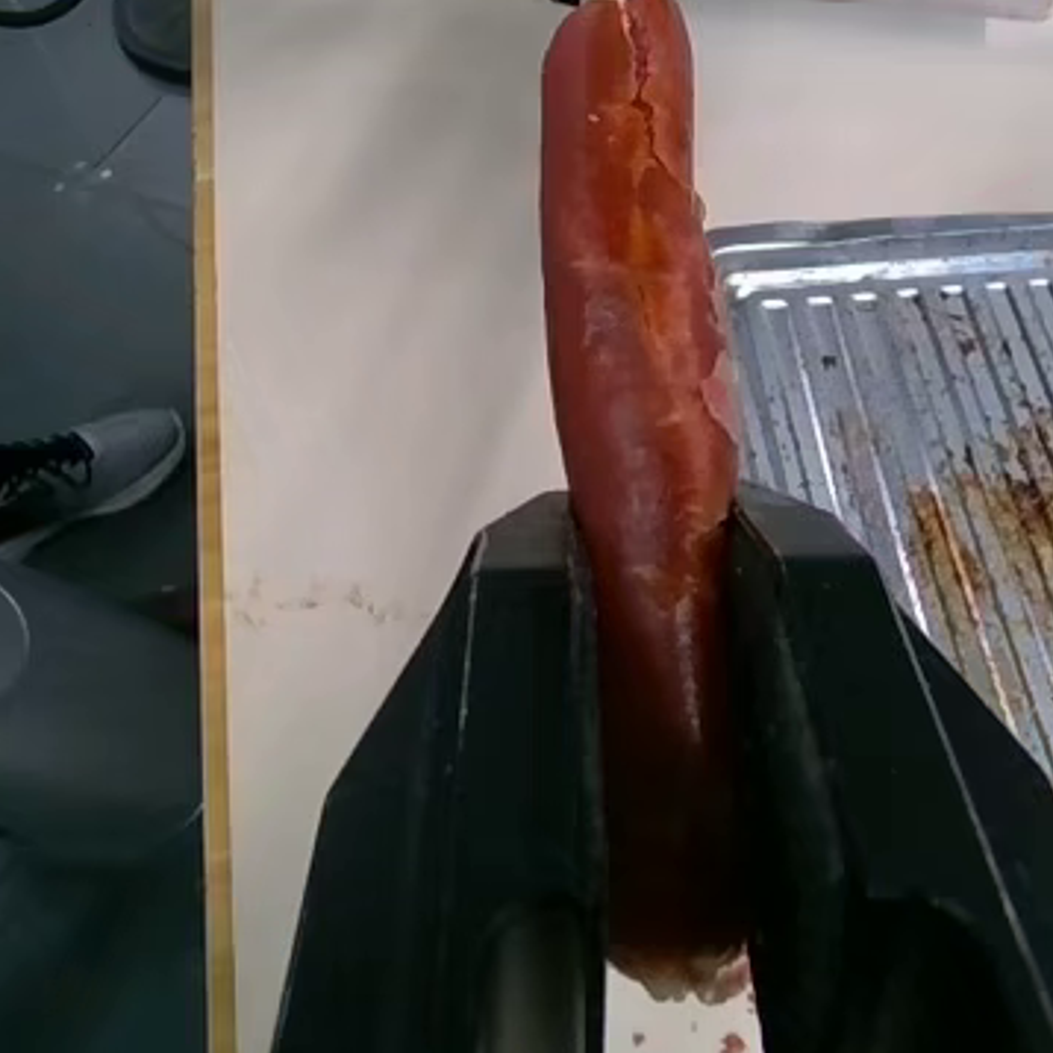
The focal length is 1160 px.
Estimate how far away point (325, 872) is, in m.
0.06
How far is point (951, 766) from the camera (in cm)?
6.2
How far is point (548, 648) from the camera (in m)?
0.07
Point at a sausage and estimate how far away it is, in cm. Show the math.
Position in the image: (645, 395)
Endpoints: (572, 500), (735, 483)
Span in the image = √((735 − 572)² + (500 − 483)²) = 164 px
True span ≈ 1.2 cm
Depth = focal length × true span / span in the image = 1160 × 1.2 / 164 = 8.5 cm
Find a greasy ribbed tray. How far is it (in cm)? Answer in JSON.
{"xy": [1010, 398], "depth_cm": 28.2}
